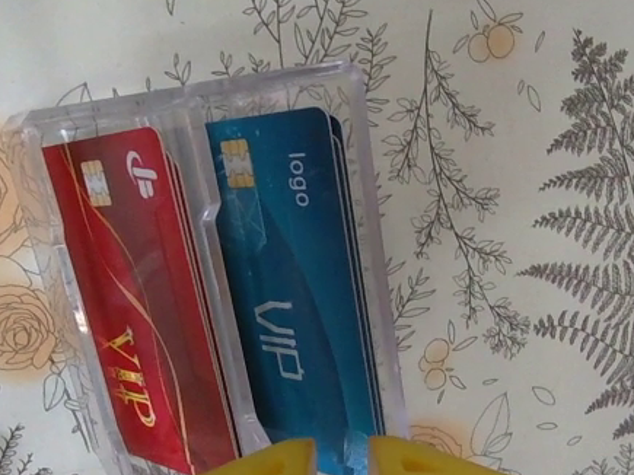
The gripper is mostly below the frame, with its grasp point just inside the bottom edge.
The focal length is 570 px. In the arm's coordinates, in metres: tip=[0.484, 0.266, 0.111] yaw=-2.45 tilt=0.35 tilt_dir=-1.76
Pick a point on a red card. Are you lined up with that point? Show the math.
Red card: at (143, 292)
Going straight down, the gripper lands at: (290, 358)
Error right in the picture ~ -0.032 m
Error up in the picture ~ 0.016 m
Picture right, in the arm's axes = (cos(yaw), sin(yaw)) = (cos(-2.45), sin(-2.45)) = (-0.770, -0.638)
Picture up, in the arm's axes = (-sin(yaw), cos(yaw)) = (0.638, -0.770)
Move = error right * picture right + error up * picture up = -0.032 * (-0.770, -0.638) + 0.016 * (0.638, -0.770) = (0.035, 0.008) m
New position = tip + move = (0.484, 0.266) + (0.035, 0.008) = (0.519, 0.274) m
Distance to move = sqrt(0.035**2 + 0.008**2) = 0.036 m
Lined up (within 0.02 m)? 0.036 >= 0.02, so no
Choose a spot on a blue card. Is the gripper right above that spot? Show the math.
Blue card: at (287, 261)
Going straight down, the gripper lands at: (290, 358)
Error right in the picture ~ -0.001 m
Error up in the picture ~ 0.024 m
Picture right, in the arm's axes = (cos(yaw), sin(yaw)) = (cos(-2.45), sin(-2.45)) = (-0.770, -0.638)
Picture up, in the arm's axes = (-sin(yaw), cos(yaw)) = (0.638, -0.770)
Move = error right * picture right + error up * picture up = -0.001 * (-0.770, -0.638) + 0.024 * (0.638, -0.770) = (0.016, -0.018) m
New position = tip + move = (0.484, 0.266) + (0.016, -0.018) = (0.500, 0.248) m
Distance to move = sqrt(0.016**2 + (-0.018)**2) = 0.024 m
Lined up (within 0.02 m)? 0.024 >= 0.02, so no
